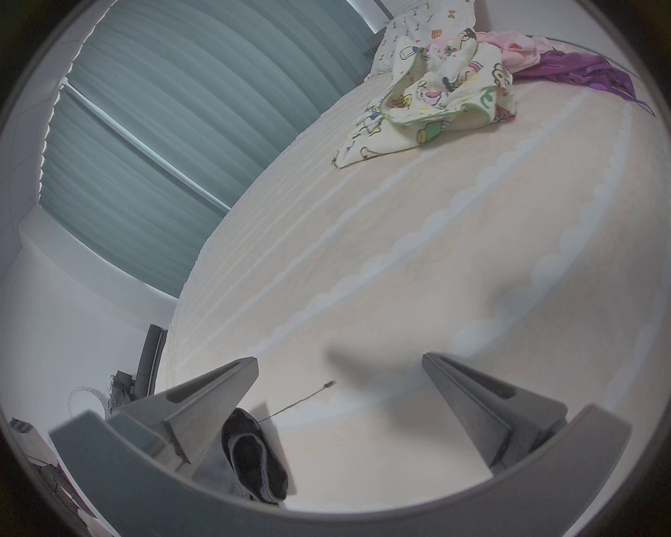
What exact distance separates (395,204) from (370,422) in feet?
0.544

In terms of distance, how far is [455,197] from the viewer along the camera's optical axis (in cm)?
11.7

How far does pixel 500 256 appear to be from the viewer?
8.2 cm

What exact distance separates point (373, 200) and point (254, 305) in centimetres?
19.6

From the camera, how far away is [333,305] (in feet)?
0.474

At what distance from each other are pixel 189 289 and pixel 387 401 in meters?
1.006

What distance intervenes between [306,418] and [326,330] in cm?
6.8

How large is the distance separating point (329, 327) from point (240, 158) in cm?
151.3

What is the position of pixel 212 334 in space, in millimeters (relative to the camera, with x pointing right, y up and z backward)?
(-230, -121, -289)

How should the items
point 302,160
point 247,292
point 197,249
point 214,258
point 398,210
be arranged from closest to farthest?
point 398,210 → point 247,292 → point 302,160 → point 214,258 → point 197,249

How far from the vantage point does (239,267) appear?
343mm

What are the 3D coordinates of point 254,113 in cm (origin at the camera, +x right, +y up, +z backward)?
(-55.9, 108.2, -95.2)

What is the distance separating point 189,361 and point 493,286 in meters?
0.533

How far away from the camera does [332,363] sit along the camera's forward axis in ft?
0.392

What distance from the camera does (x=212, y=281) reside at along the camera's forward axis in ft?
1.509

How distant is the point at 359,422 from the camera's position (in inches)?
3.48

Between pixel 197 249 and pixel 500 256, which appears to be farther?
pixel 197 249

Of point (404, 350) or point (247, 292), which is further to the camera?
point (247, 292)

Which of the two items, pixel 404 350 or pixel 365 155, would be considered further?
pixel 365 155

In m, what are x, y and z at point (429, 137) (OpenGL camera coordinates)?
(0.103, 0.144, -0.156)

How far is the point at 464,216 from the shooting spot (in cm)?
10.7

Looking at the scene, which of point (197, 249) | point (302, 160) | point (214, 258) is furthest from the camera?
point (197, 249)

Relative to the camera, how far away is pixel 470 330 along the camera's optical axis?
0.079 m
